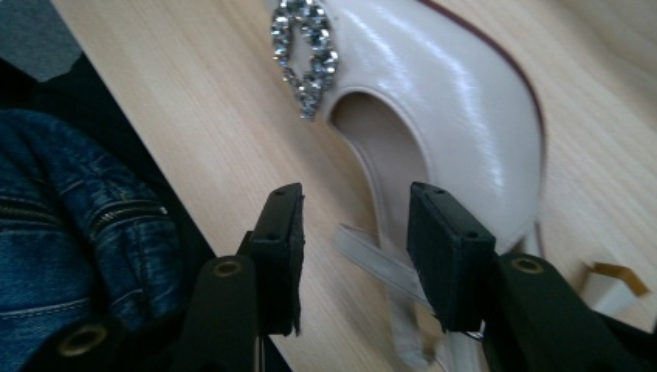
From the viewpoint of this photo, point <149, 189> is 24 cm away.
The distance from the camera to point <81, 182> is 22 cm.
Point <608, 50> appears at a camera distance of 17 cm.
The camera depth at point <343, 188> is 18 cm.
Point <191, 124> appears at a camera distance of 19 cm.
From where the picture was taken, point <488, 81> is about 10 cm away.
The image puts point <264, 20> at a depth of 19 cm.
